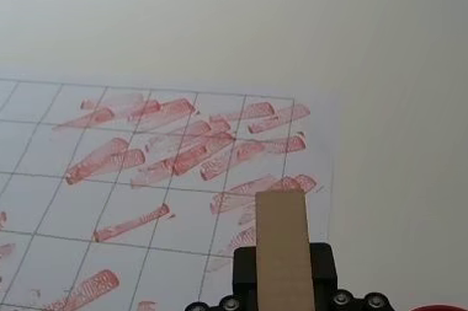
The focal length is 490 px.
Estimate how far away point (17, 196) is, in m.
0.28
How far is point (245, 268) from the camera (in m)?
0.16
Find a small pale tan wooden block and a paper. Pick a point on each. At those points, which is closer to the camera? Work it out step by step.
Small pale tan wooden block: pixel (286, 294), depth ≈ 15.2 cm
Paper: pixel (56, 220), depth ≈ 27.3 cm
Comparison: 15.2 < 27.3
Answer: small pale tan wooden block
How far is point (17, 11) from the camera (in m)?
0.40
